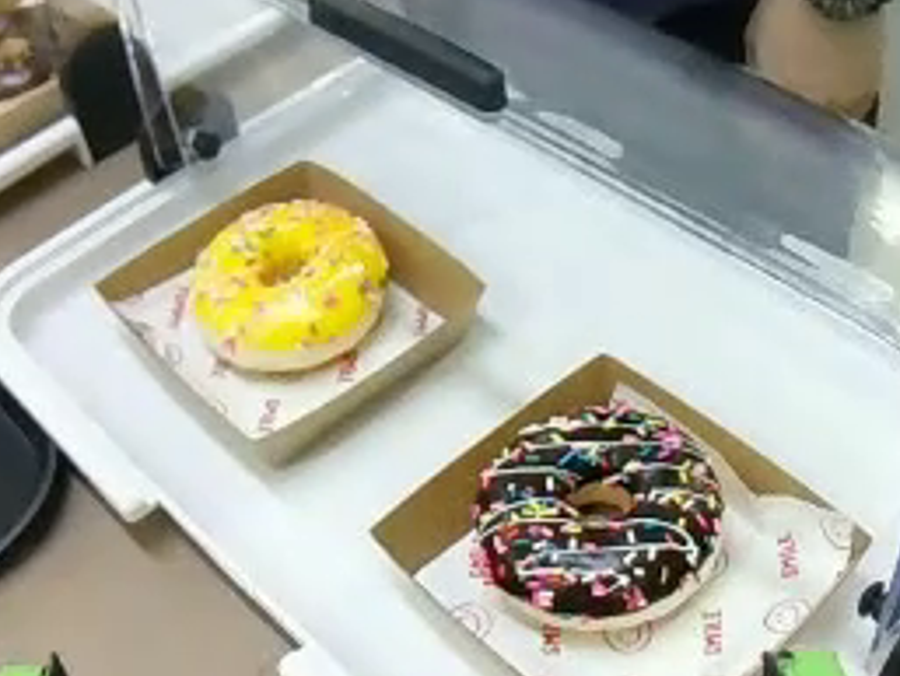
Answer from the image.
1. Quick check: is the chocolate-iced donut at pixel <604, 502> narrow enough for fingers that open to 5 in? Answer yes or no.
yes
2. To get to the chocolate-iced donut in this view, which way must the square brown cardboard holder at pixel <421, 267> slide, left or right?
right
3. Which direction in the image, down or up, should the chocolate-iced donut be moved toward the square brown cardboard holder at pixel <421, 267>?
up
